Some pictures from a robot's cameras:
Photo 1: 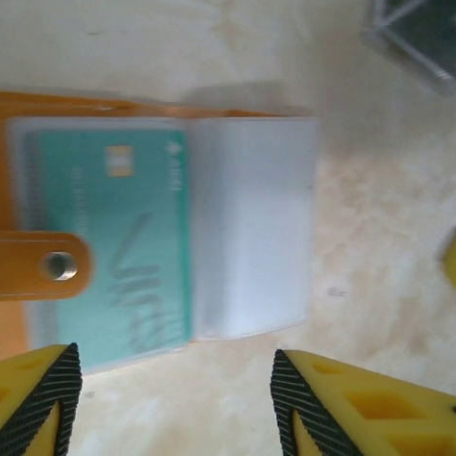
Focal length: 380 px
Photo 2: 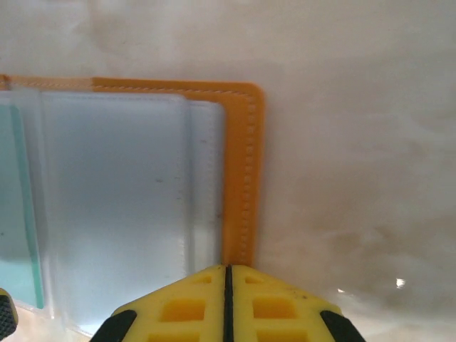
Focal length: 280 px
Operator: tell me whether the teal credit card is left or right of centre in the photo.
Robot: left
